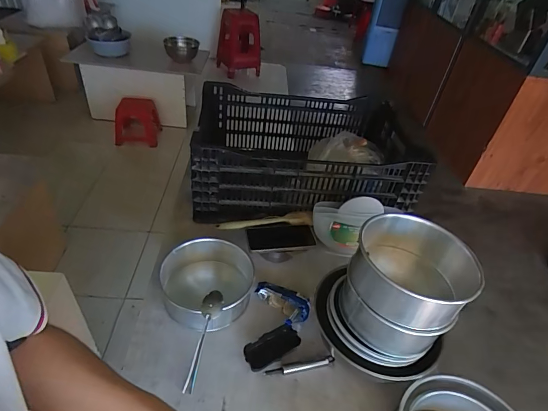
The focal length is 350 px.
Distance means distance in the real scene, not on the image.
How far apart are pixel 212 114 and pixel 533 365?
5.629 feet

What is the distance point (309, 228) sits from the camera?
0.882 meters

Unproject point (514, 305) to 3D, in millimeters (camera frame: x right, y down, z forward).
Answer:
(1220, 510, 1791)

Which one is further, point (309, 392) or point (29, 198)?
point (29, 198)

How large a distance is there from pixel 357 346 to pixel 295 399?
148mm

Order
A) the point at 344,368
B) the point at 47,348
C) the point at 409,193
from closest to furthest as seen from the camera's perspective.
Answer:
the point at 47,348
the point at 344,368
the point at 409,193

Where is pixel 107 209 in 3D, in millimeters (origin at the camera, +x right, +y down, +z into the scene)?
(-895, 20, 1895)

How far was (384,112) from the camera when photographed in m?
1.136

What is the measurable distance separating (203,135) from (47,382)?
3.326 feet

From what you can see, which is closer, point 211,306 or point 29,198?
point 211,306

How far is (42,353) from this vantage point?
32.4 cm

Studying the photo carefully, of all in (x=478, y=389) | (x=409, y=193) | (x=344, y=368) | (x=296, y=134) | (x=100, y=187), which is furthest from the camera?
(x=100, y=187)

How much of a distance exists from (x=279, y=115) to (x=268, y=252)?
1.803 ft

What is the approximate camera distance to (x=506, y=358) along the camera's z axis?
1431 mm

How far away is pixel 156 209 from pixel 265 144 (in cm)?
93.3

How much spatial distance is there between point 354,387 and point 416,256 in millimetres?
266

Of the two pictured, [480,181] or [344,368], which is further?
[480,181]

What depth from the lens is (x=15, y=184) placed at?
118.7 cm

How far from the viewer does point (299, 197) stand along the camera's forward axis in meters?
0.875

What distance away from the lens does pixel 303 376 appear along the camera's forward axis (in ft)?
2.144

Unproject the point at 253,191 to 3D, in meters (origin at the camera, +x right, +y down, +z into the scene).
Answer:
(-0.050, -0.034, 0.863)

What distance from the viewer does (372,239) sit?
26.56 inches

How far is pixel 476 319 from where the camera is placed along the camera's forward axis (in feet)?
5.019
